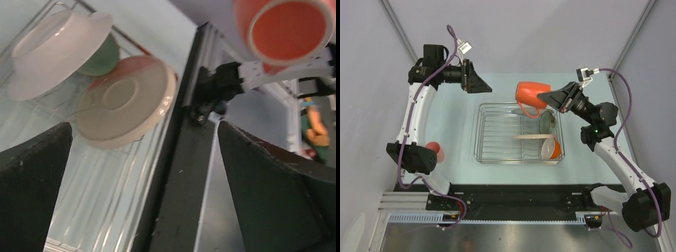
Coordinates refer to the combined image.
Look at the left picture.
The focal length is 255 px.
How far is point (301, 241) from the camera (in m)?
0.073
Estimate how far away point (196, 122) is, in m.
0.713
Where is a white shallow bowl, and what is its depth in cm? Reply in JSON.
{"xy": [57, 53], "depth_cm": 36.0}
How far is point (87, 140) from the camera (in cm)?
43.1
